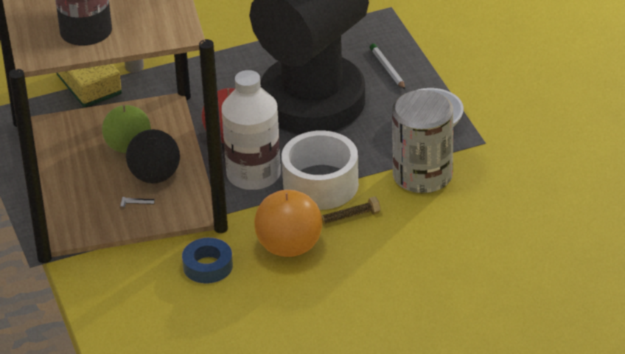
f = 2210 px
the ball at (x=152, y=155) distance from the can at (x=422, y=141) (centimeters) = 33
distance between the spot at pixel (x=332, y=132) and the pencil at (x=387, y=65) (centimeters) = 20
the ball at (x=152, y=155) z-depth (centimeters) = 269
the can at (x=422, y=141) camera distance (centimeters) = 265
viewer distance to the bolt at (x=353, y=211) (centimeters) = 268
